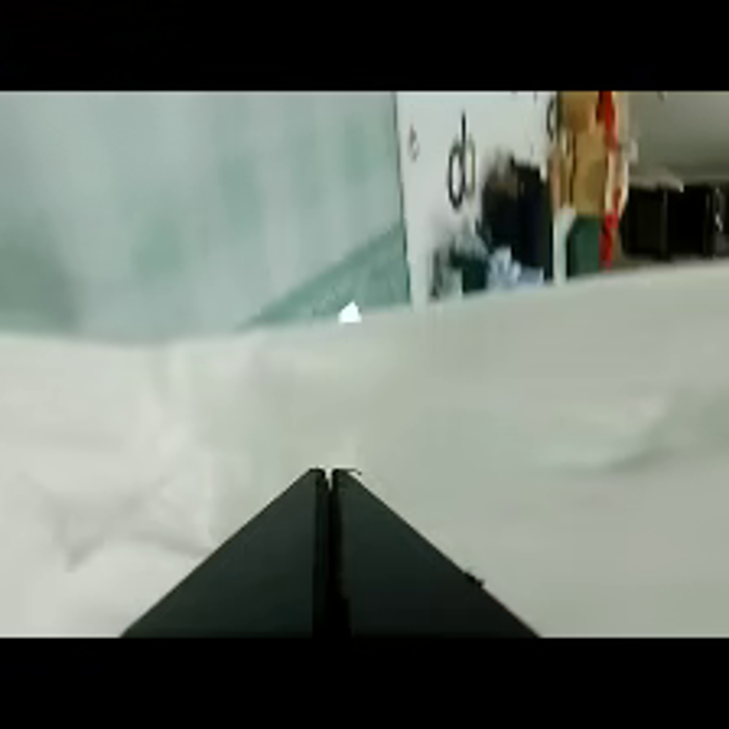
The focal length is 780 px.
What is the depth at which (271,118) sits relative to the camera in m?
0.423

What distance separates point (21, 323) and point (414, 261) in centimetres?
41.9

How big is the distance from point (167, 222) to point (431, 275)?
1.219 ft

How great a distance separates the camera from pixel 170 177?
13.73 inches

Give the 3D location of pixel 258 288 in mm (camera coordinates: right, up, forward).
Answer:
(-44, 49, 428)

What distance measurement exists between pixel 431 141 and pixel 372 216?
0.140 metres

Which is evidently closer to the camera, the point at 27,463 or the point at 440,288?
the point at 27,463

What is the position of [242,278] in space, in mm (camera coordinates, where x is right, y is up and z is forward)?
(-51, 52, 412)

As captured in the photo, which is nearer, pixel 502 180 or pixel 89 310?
pixel 89 310

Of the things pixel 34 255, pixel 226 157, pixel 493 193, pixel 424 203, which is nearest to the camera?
pixel 34 255

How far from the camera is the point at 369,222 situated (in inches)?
22.11

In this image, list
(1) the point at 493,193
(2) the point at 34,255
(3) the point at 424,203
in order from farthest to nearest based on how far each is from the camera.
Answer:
(1) the point at 493,193, (3) the point at 424,203, (2) the point at 34,255

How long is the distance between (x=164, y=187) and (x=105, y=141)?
0.135ft

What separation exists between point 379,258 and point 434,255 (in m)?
0.120

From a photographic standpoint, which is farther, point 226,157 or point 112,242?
point 226,157

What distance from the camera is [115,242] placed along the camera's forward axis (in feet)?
1.051

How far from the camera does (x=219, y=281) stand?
0.393 metres

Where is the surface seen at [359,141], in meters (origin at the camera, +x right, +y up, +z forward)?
(0.014, 0.161, 0.534)

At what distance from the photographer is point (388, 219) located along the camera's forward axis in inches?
23.40

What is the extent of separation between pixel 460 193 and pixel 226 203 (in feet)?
1.296

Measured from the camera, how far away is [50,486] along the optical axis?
29.3 cm

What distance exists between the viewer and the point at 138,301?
33.7 centimetres

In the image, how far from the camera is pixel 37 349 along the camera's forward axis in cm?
28.7
